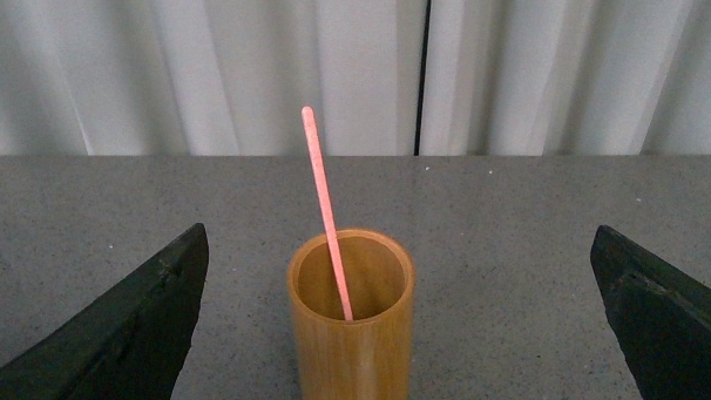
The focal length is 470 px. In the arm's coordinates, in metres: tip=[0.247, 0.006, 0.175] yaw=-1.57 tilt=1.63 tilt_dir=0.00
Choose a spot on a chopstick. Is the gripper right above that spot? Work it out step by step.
Chopstick: at (324, 210)
Spot straight below the gripper: below the picture
Gap right in the picture ≈ -0.030 m
Gap up in the picture ≈ 0.178 m
Picture right, in the arm's axes = (cos(yaw), sin(yaw)) = (cos(-1.57), sin(-1.57)) = (0.001, -1.000)
Picture up, in the arm's axes = (-sin(yaw), cos(yaw)) = (1.000, 0.001)
Move = gap right × picture right + gap up × picture up = -0.030 × (0.001, -1.000) + 0.178 × (1.000, 0.001) = (0.178, 0.030) m
New position = tip + move = (0.247, 0.006) + (0.178, 0.030) = (0.425, 0.036) m
Length of the move = √(0.178² + 0.030²) = 0.181 m
Lined up (within 0.02 m)? 0.181 ≥ 0.02, so no
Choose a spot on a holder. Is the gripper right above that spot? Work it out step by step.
Holder: at (351, 325)
Spot straight below the gripper: below the picture
Gap right in the picture ≈ -0.012 m
Gap up in the picture ≈ 0.102 m
Picture right, in the arm's axes = (cos(yaw), sin(yaw)) = (cos(-1.57), sin(-1.57)) = (0.001, -1.000)
Picture up, in the arm's axes = (-sin(yaw), cos(yaw)) = (1.000, 0.001)
Move = gap right × picture right + gap up × picture up = -0.012 × (0.001, -1.000) + 0.102 × (1.000, 0.001) = (0.102, 0.012) m
New position = tip + move = (0.247, 0.006) + (0.102, 0.012) = (0.349, 0.018) m
Length of the move = √(0.102² + 0.012²) = 0.103 m
Lined up (within 0.02 m)? 0.103 ≥ 0.02, so no
